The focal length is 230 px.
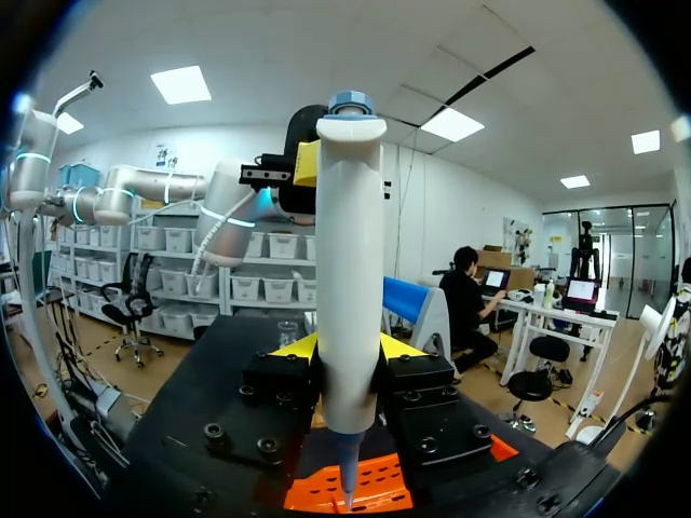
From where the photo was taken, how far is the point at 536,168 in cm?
273.3

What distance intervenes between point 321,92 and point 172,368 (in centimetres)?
291.7

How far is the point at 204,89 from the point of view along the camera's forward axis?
1492 mm

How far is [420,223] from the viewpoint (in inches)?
122.26

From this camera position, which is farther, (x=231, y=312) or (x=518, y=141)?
(x=518, y=141)

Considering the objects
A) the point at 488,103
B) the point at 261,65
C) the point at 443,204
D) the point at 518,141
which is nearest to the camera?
the point at 261,65

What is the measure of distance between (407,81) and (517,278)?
116.82 inches

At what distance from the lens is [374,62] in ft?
4.53

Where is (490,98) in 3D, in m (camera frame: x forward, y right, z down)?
(1.527, 1.373, -1.498)

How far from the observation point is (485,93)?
4.831 feet

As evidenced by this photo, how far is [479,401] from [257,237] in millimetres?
2357

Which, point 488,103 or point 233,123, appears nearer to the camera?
point 488,103

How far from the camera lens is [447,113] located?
6.495 feet

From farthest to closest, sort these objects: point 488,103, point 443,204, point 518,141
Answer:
point 443,204, point 518,141, point 488,103

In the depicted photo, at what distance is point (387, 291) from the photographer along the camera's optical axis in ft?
1.73

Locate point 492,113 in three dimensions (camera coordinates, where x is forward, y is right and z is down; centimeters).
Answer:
(177.2, 154.9, -150.0)

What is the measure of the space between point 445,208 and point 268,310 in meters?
2.83

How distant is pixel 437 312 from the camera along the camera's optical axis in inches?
14.11

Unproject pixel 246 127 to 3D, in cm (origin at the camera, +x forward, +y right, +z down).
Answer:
(237.9, -131.8, -158.3)

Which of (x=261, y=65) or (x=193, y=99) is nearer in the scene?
(x=261, y=65)

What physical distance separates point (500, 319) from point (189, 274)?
3.93m

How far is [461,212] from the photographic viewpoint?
10.977 feet

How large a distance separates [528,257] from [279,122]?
5.42 meters
